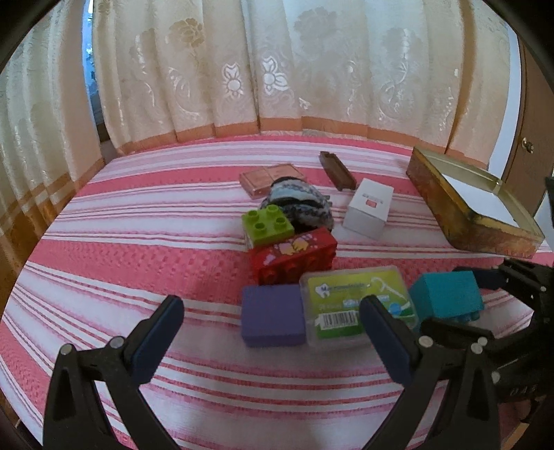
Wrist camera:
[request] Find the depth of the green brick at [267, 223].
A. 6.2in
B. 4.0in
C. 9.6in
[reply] A
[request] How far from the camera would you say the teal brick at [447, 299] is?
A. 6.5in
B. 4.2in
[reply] B
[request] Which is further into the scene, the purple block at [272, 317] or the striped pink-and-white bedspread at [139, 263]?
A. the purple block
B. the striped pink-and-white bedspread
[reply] B
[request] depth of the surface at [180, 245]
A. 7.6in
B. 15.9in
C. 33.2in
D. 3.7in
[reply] A
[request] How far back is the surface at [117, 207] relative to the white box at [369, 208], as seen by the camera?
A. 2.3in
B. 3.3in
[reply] A
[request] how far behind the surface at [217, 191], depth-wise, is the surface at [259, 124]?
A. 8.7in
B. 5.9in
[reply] B
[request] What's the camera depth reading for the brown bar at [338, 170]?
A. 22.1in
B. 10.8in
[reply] B
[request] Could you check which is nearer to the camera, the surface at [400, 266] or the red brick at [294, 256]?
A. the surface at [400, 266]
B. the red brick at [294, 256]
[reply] B
